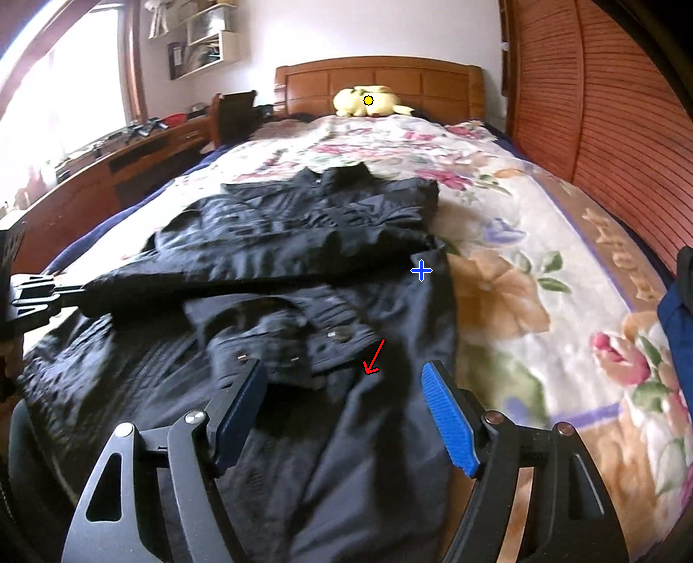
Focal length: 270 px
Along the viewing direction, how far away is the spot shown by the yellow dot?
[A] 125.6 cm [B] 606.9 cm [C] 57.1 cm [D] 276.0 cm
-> [A]
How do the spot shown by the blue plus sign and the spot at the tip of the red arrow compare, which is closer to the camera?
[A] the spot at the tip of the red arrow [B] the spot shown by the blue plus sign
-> [A]
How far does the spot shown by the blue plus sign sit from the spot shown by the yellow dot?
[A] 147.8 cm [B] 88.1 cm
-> [A]
